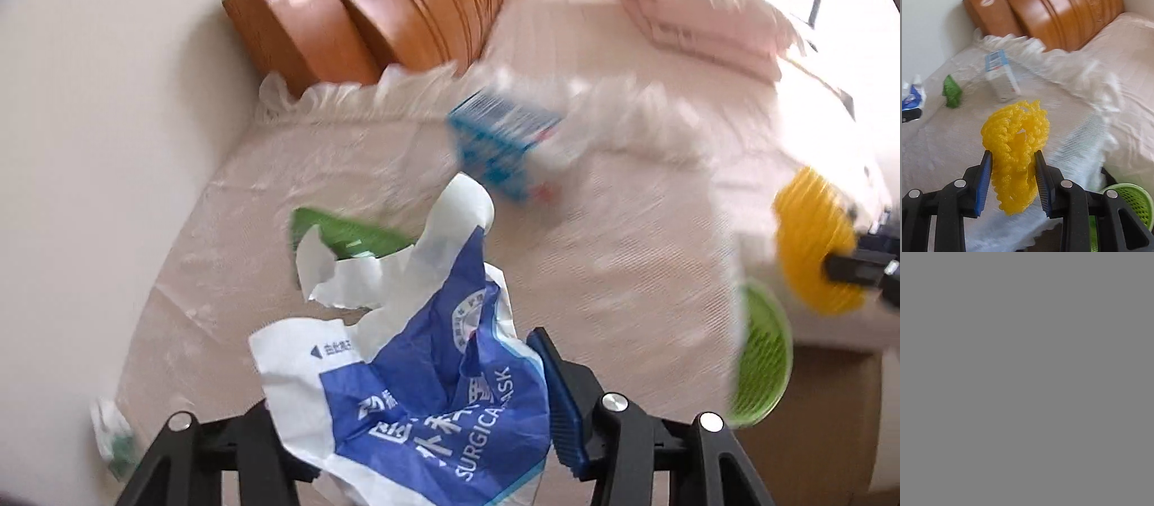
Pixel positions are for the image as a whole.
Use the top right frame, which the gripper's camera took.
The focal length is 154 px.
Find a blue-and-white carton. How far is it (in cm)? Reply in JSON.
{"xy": [1002, 77], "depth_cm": 26.5}
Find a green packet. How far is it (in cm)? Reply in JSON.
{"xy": [952, 92], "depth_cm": 35.3}
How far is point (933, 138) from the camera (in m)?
0.329
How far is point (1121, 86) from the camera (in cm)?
56.6
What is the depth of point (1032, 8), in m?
0.529
